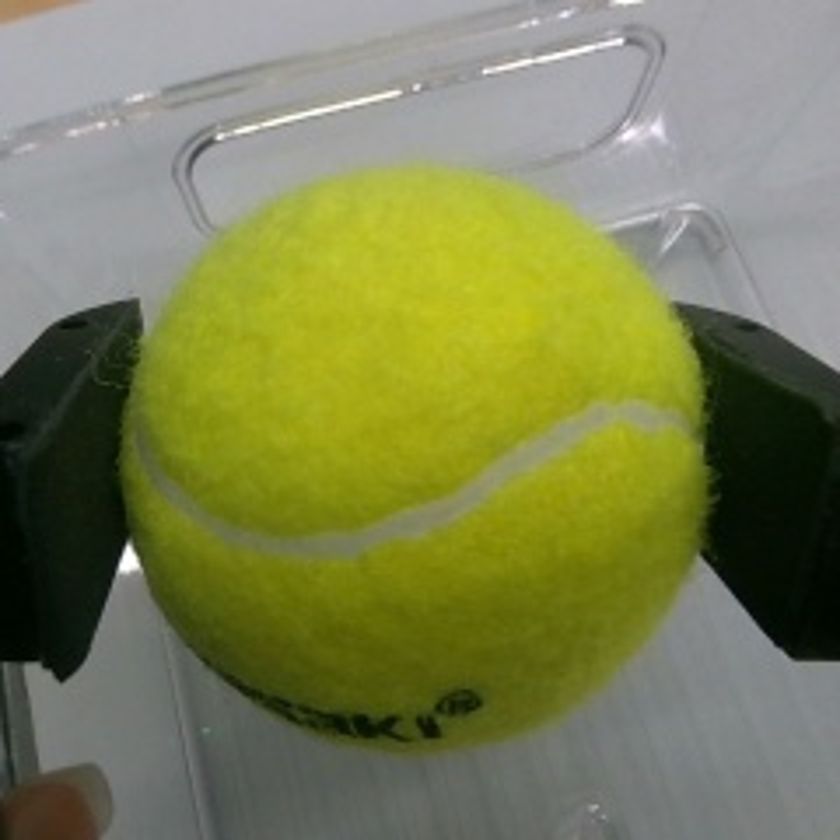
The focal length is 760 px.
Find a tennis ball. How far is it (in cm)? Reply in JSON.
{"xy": [414, 463], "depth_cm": 5.6}
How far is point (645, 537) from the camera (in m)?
0.06
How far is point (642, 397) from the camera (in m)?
0.06
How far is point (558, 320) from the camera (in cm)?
6.0
